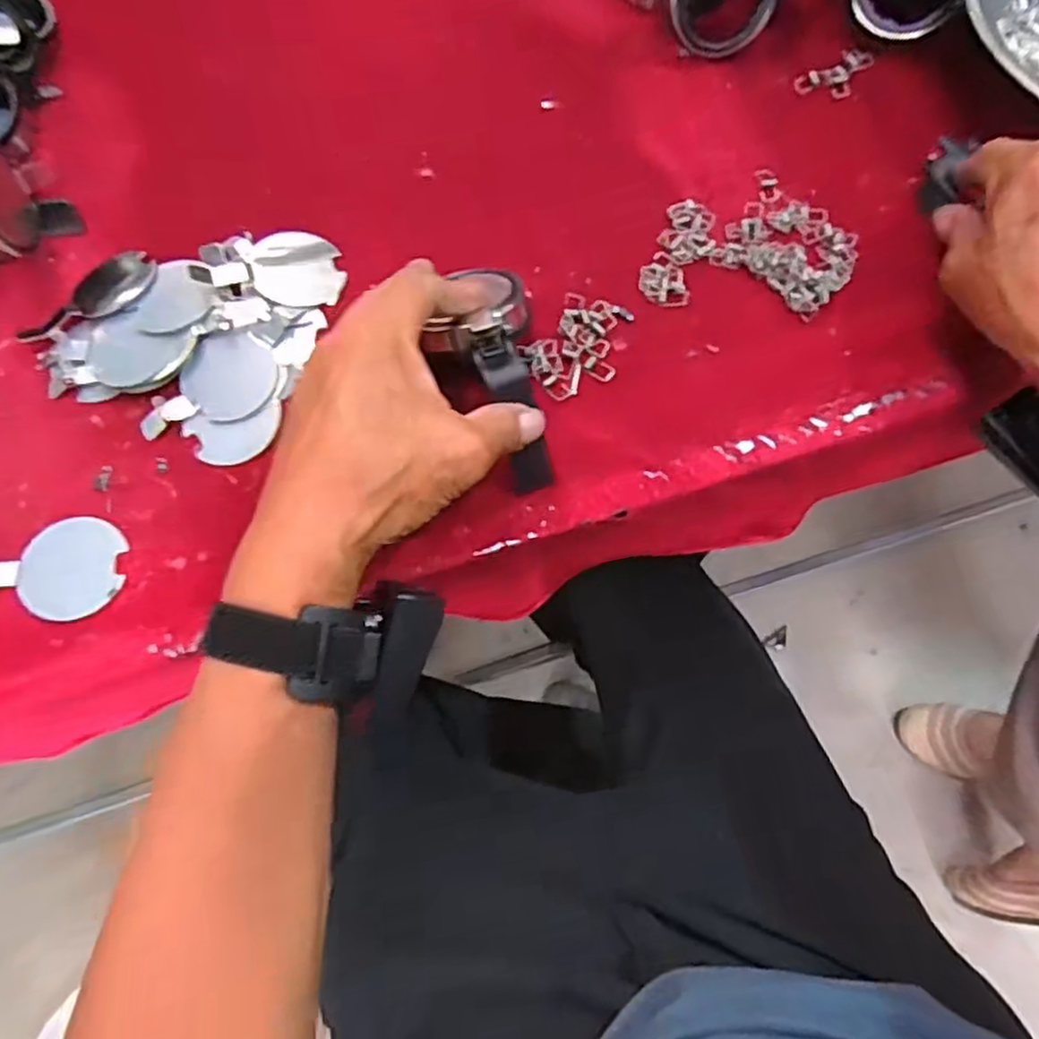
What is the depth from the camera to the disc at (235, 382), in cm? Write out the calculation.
Opposite edges: (179, 376), (280, 376)
Physical size parallel to the image plane ≈ 5.7 cm
Apparent size = 280 - 179 = 101 px
Focal length ≈ 680 px
Depth = focal length * physical size / apparent size = 680 * 5.7 / 101 = 38.4 cm
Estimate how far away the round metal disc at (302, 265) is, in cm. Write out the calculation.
Opposite edges: (252, 273), (346, 274)
Physical size parallel to the image plane ≈ 5.6 cm
Apparent size = sqrt((346 - 252)^2 + (274 - 273)^2) = 94 px
Depth = focal length * physical size / apparent size = 680 * 5.6 / 94 = 40.5 cm
